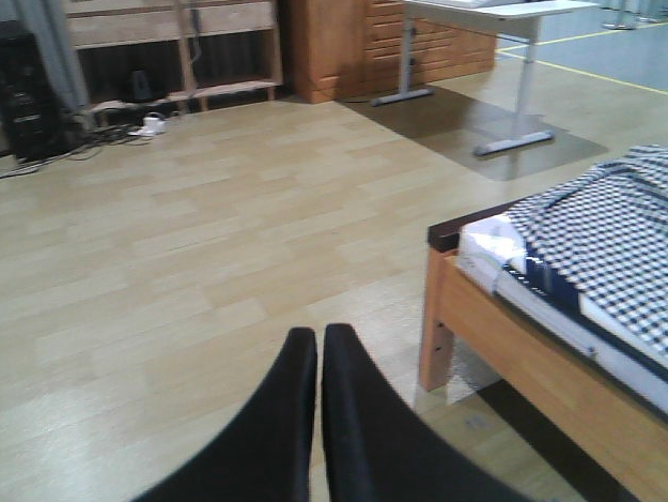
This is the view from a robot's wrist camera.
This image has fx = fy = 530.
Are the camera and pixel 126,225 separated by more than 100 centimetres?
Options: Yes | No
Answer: Yes
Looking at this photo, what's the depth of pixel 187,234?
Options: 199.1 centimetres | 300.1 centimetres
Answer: 199.1 centimetres
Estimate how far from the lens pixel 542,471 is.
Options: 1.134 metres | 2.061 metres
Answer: 1.134 metres
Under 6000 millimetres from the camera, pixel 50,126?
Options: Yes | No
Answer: Yes
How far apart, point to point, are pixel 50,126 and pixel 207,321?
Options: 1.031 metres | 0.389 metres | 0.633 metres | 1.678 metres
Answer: 1.678 metres
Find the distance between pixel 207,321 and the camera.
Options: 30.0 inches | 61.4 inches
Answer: 61.4 inches
